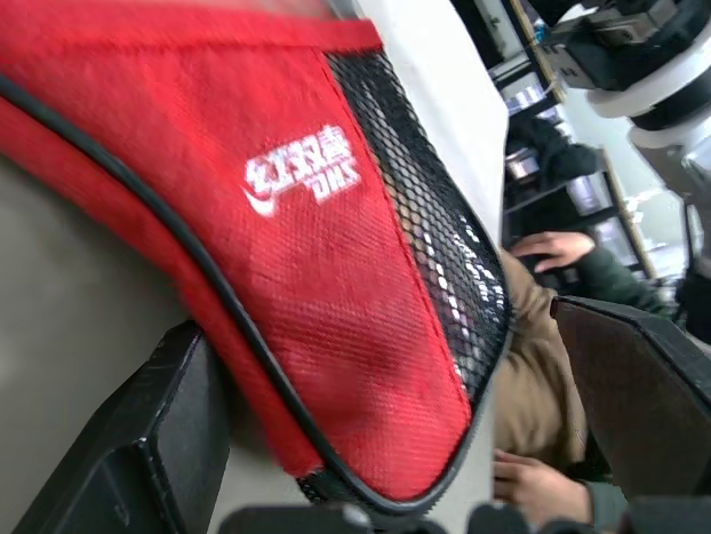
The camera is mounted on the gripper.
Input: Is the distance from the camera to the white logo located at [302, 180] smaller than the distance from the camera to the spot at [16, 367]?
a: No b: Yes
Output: a: No
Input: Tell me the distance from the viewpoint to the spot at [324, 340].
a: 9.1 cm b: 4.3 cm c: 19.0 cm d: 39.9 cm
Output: a: 9.1 cm
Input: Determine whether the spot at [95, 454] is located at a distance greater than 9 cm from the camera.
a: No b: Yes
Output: a: No
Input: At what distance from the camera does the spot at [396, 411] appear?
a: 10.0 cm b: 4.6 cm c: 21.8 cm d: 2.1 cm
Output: a: 10.0 cm
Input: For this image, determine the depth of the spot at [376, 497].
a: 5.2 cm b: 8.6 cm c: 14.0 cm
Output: b: 8.6 cm
